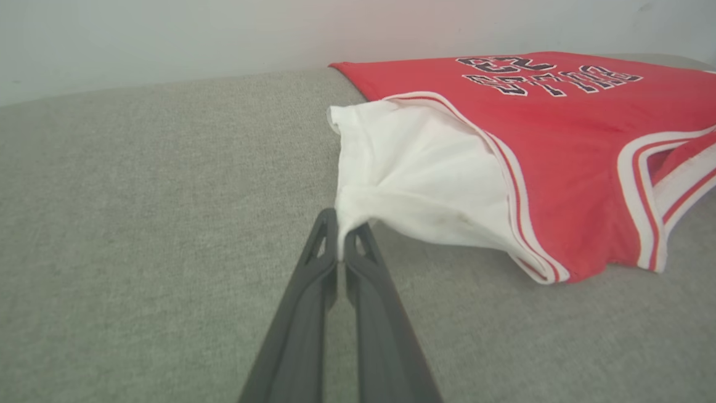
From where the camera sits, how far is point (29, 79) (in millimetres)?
374

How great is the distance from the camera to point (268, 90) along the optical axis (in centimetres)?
27.3

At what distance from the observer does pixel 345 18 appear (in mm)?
435

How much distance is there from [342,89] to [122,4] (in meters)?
0.317

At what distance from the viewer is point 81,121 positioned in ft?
0.755

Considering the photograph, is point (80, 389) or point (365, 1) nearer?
point (80, 389)

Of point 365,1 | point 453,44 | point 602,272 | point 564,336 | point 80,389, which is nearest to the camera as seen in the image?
point 80,389

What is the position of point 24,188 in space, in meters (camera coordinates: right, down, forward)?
(-0.213, -0.008, 0.180)

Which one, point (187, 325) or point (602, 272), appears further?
point (602, 272)

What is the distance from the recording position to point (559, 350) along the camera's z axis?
0.457ft

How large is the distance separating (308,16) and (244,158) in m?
0.316

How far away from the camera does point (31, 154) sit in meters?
0.200

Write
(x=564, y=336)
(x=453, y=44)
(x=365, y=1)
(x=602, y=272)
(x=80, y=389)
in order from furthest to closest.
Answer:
(x=453, y=44) → (x=365, y=1) → (x=602, y=272) → (x=564, y=336) → (x=80, y=389)

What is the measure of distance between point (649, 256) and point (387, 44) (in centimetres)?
44.3

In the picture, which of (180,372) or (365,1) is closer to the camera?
(180,372)

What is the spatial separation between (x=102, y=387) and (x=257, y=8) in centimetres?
43.7

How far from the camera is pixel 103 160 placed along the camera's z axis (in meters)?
0.198

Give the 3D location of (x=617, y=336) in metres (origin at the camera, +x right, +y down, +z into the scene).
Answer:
(0.128, 0.067, 0.145)

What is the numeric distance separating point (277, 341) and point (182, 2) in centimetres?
46.3

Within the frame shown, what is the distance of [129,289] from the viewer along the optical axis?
0.142 meters

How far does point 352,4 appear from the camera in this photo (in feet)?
1.389

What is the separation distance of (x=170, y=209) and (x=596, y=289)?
9.51 inches

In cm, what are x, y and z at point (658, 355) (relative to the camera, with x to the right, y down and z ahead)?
(14.8, 7.6, 14.1)
